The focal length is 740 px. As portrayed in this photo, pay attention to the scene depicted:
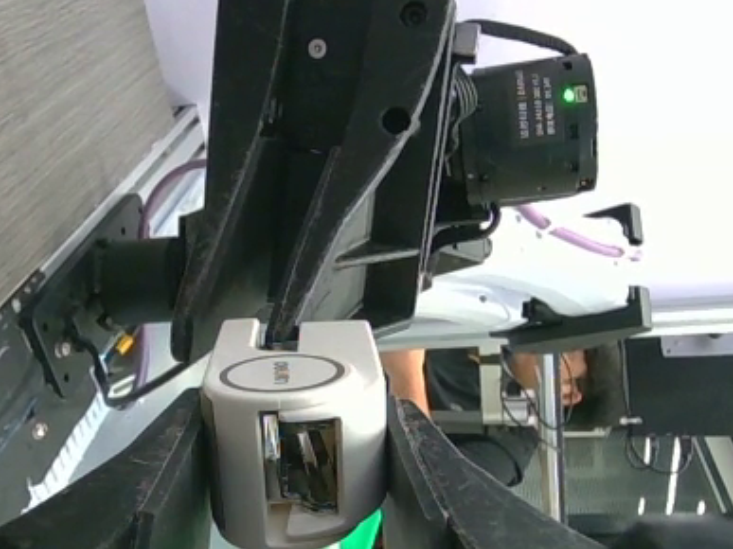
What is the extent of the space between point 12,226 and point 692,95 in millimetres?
637

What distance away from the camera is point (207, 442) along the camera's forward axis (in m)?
0.12

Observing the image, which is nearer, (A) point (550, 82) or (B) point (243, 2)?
(B) point (243, 2)

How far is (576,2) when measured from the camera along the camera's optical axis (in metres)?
0.72

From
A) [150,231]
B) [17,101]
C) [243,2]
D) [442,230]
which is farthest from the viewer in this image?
[150,231]

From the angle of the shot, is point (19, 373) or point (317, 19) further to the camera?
point (19, 373)

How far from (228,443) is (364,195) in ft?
0.32

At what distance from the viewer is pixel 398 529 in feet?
0.34

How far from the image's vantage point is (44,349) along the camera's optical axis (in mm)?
452

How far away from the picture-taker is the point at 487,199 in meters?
0.31

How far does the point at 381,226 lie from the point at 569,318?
0.35 m

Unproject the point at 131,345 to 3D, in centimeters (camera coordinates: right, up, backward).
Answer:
(-19.3, -5.8, -59.3)

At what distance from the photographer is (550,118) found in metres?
0.29

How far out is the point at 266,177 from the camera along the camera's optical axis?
209 mm

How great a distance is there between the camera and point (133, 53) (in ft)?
2.14

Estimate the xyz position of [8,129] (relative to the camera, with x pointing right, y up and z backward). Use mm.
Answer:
(-223, 90, -449)

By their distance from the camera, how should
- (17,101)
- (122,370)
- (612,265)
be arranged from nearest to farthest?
(17,101), (612,265), (122,370)

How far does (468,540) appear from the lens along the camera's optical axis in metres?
0.07

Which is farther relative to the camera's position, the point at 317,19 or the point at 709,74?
the point at 709,74

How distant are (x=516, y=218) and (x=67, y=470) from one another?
1.086 feet

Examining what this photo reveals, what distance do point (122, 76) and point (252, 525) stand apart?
1.910 feet

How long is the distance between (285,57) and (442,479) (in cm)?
15.6

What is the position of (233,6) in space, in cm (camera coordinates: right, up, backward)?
(-3.9, 7.9, -22.1)
